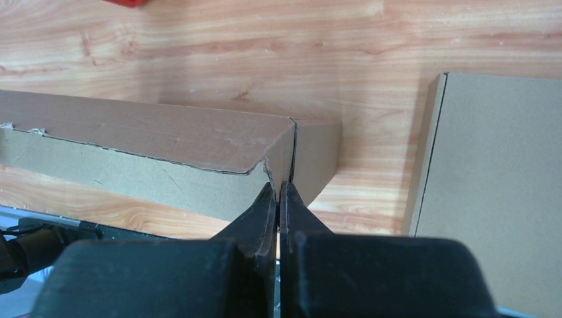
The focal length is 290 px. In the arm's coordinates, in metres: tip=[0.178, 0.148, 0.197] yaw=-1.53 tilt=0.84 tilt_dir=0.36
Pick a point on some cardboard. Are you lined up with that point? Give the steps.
Cardboard: pixel (484, 199)
Going straight down, the gripper lands at: (329, 158)
Error right in the picture ~ 0.135 m
Error up in the picture ~ -0.024 m
Picture right, in the arm's axes = (cos(yaw), sin(yaw)) = (cos(-1.53), sin(-1.53)) = (0.041, -0.999)
Picture up, in the arm's axes = (-sin(yaw), cos(yaw)) = (0.999, 0.041)
Move = error right * picture right + error up * picture up = 0.135 * (0.041, -0.999) + (-0.024) * (0.999, 0.041) = (-0.018, -0.136) m
Goal = tip + move = (0.178, 0.148) + (-0.018, -0.136) = (0.160, 0.012) m
Distance to move = sqrt((-0.018)**2 + (-0.136)**2) = 0.137 m
Lined up (within 0.02 m)? 0.137 >= 0.02, so no
